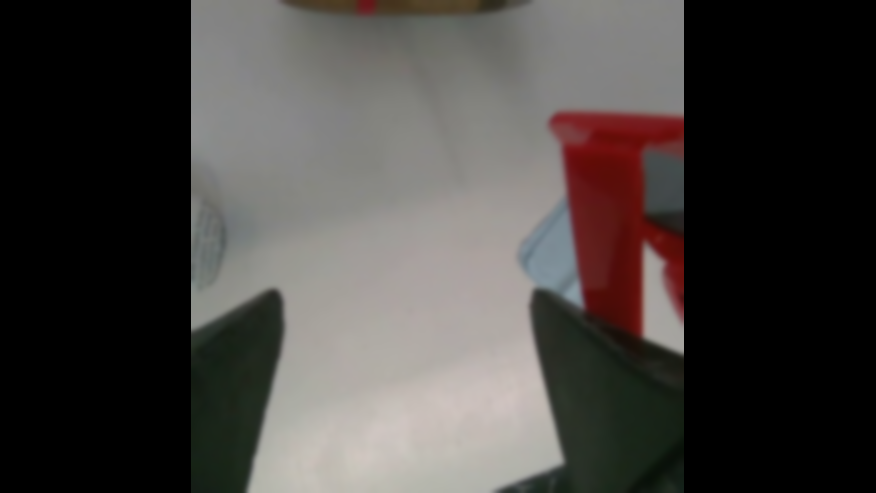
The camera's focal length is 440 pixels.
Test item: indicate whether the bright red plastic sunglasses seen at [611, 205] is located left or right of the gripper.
Right
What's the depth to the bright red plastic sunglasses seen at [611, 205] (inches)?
3.9 inches
